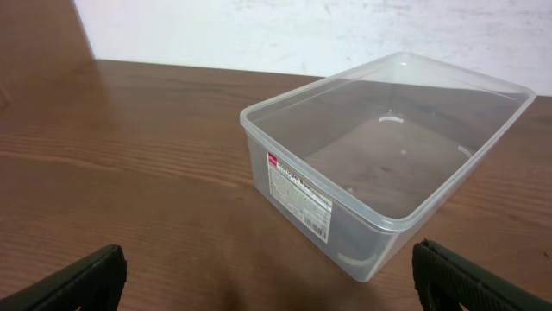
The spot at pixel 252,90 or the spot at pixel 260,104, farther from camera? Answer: The spot at pixel 252,90 is farther.
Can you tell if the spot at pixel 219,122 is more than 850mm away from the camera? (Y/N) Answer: N
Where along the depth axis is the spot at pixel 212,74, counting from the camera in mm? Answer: Roughly 601mm from the viewpoint.
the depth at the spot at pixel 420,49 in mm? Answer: It's about 540mm away.
